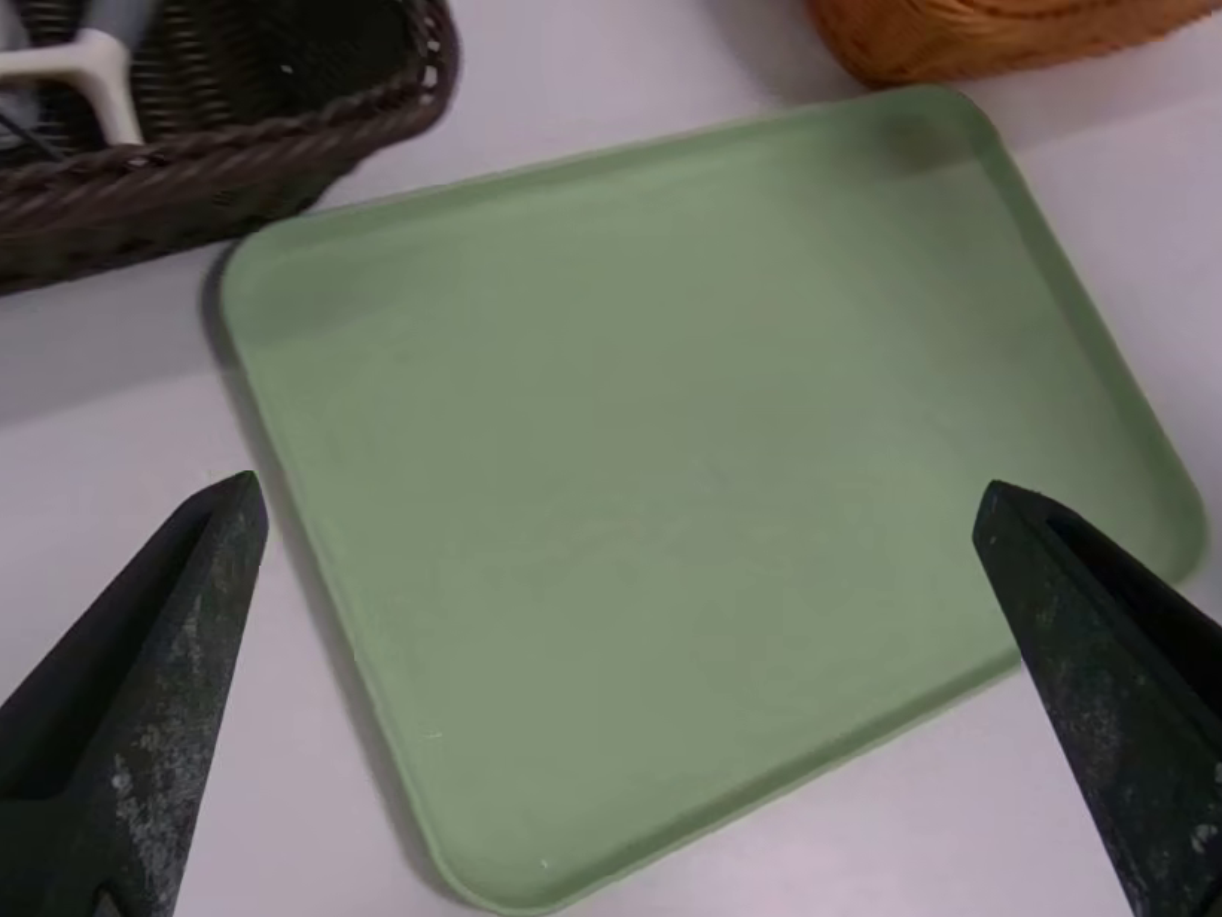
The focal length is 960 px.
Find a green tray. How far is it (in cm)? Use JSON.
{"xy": [660, 375], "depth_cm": 39.8}
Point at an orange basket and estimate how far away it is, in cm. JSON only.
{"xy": [905, 36], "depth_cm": 42.4}
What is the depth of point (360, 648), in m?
0.336
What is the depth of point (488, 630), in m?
0.350
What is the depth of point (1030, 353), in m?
0.452
